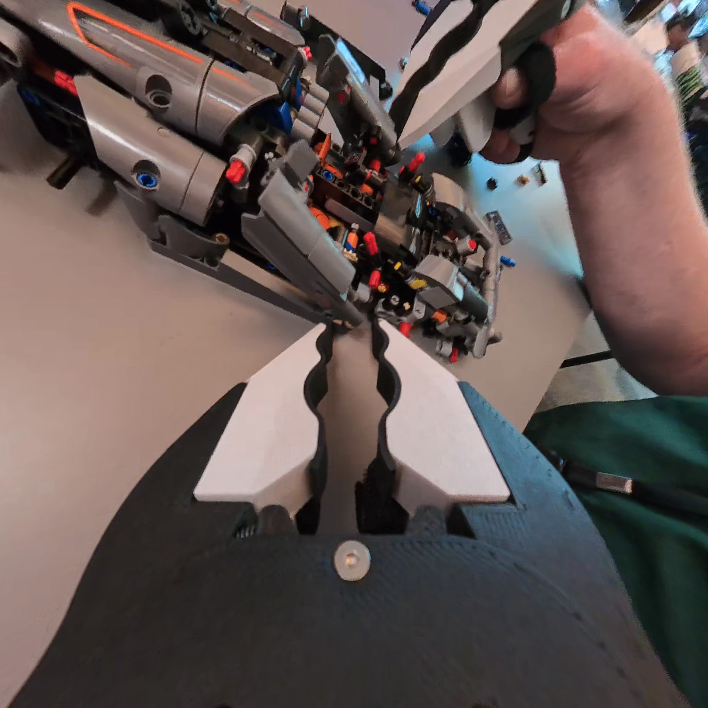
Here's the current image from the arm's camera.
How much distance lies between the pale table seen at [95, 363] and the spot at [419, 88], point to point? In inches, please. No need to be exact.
9 inches
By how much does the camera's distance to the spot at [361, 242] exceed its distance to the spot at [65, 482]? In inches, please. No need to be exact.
2 inches
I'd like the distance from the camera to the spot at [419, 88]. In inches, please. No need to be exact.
7 inches
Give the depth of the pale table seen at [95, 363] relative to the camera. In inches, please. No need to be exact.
5 inches
